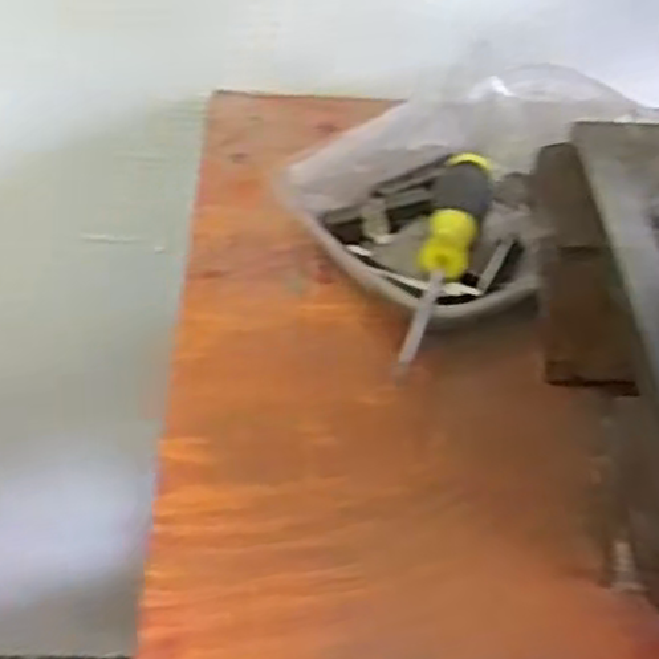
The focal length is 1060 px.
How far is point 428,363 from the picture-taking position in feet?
1.61

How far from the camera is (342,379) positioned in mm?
488

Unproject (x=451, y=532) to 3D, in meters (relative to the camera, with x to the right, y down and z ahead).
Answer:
(0.049, 0.081, 0.425)

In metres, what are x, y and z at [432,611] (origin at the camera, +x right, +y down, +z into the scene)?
(0.039, 0.106, 0.398)

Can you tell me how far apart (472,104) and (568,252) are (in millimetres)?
163

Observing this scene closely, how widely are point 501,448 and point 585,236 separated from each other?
3.82 inches

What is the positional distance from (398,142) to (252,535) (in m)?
0.23

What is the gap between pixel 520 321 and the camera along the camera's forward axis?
491 millimetres

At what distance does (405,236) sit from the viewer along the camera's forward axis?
533 mm

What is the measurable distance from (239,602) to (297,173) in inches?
9.09

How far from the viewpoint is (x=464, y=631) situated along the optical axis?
15.46 inches

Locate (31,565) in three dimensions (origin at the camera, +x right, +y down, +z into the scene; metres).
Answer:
(-0.279, 0.220, 0.989)

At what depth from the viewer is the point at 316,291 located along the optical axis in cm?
52.8

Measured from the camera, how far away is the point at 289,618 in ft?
1.29

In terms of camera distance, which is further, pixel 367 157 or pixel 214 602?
pixel 367 157

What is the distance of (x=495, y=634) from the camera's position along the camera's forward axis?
1.287ft

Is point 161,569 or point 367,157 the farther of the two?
point 367,157

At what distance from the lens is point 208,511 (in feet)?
1.41

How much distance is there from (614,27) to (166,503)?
392 mm

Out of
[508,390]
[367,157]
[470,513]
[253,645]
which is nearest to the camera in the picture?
[253,645]

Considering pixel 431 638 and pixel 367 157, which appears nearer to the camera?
pixel 431 638

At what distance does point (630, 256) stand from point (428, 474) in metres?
0.12

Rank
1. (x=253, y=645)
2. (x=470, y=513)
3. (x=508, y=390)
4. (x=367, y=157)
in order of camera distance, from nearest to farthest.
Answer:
1. (x=253, y=645)
2. (x=470, y=513)
3. (x=508, y=390)
4. (x=367, y=157)
